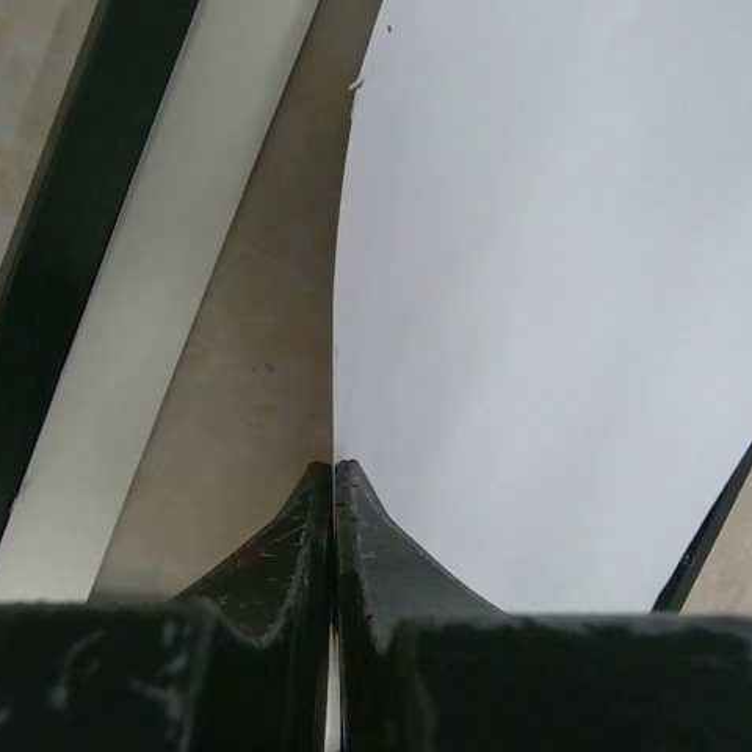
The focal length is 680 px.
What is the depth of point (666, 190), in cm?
23.2
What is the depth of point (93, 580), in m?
0.176
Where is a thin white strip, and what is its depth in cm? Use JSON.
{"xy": [243, 39], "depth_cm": 15.5}
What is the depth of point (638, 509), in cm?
29.0
